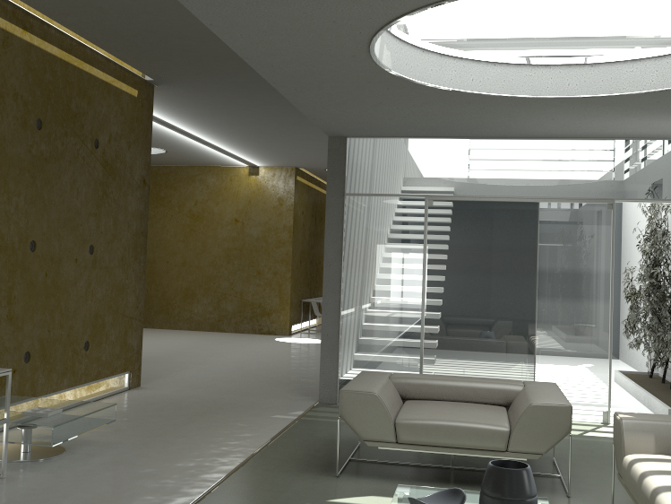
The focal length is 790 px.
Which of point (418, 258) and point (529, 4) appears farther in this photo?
point (418, 258)

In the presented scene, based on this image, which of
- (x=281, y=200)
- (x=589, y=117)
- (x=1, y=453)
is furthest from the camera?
(x=281, y=200)

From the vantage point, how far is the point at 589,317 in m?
7.58

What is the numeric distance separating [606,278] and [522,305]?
0.81 meters

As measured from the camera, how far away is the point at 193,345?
13.0 metres

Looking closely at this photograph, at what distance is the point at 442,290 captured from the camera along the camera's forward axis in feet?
25.7

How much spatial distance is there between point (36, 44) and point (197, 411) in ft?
11.4

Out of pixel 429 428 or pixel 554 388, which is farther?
pixel 554 388

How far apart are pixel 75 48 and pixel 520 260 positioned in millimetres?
4569

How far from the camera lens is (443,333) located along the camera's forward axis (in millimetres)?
7812

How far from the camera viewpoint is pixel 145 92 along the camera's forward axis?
8.49 m

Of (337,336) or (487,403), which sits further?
(337,336)

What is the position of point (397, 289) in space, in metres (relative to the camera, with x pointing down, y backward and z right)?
(0.37, -7.94, 0.62)

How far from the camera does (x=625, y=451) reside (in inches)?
175

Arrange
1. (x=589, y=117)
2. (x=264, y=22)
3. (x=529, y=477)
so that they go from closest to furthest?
1. (x=529, y=477)
2. (x=264, y=22)
3. (x=589, y=117)

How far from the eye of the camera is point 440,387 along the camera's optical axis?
5844 mm

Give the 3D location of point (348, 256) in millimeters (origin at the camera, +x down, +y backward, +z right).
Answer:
(40, -8038, 126)

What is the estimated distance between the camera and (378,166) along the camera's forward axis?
8004 mm

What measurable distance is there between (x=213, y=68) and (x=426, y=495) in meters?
5.10

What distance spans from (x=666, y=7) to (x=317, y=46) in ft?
6.82

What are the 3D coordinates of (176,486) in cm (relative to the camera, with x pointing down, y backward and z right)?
(143, -487, -97)

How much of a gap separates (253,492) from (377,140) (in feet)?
13.8

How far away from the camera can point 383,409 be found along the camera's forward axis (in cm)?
518
